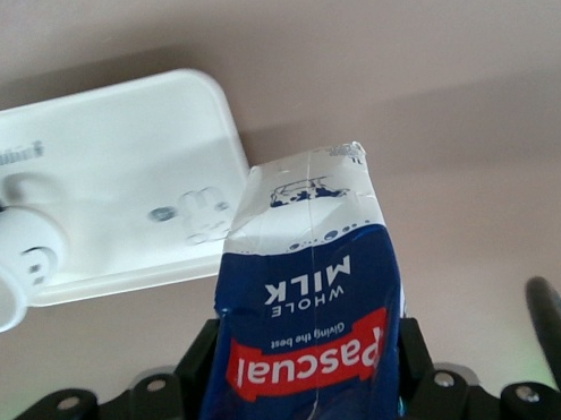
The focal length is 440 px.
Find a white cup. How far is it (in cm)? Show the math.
Position in the image: (18, 242)
Endpoints: (20, 207), (20, 320)
Span in the image = 320 − 207 = 113 px
Physical span ≈ 11.0 cm
Distance = focal length × physical span / span in the image = 440 × 11.0 / 113 = 42.8 cm
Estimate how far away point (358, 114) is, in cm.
40.8
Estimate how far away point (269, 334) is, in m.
0.134
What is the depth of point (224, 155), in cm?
41.9
